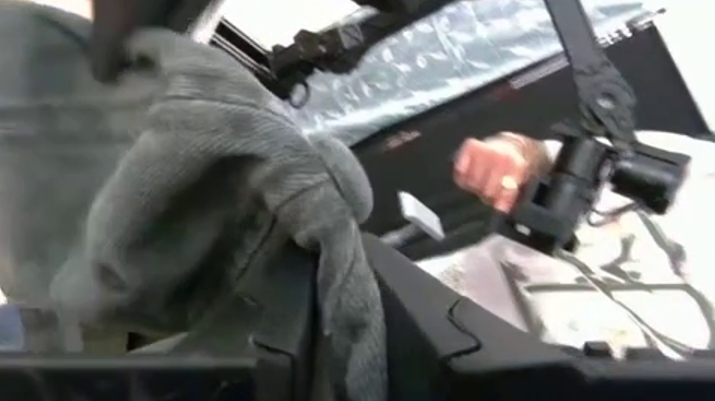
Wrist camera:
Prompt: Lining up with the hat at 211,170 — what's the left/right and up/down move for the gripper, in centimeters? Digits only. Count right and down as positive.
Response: [-2.6, -2.2]

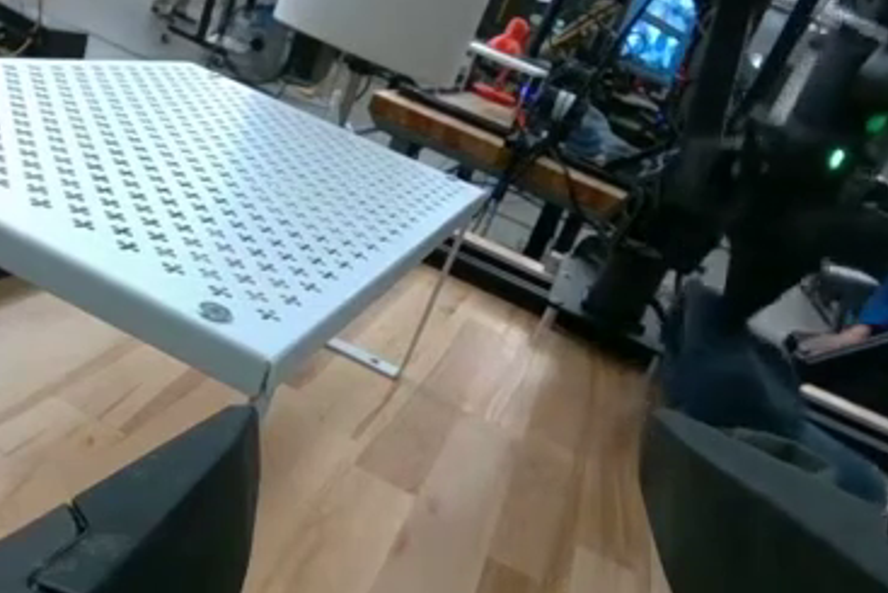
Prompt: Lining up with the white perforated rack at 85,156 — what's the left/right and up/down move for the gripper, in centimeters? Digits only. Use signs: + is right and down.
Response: [-12.3, -1.3]

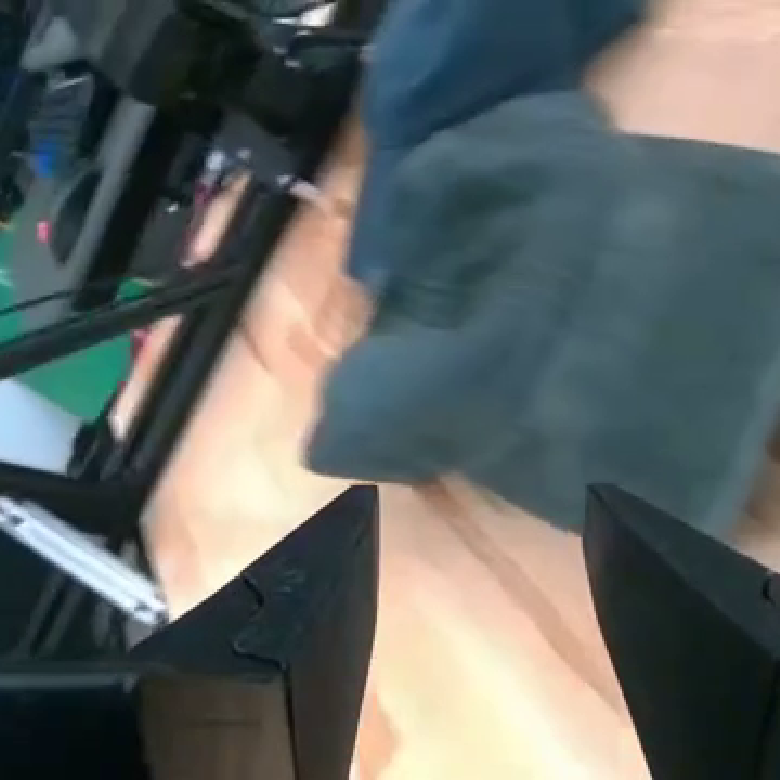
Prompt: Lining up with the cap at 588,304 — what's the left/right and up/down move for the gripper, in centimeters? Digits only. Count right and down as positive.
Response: [4.4, 0.0]

